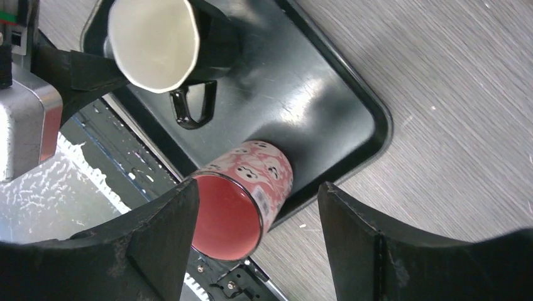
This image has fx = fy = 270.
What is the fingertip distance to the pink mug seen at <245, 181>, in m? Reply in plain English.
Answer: Straight-line range from the fingertips to the pink mug seen at <245, 181>: 0.071 meters.
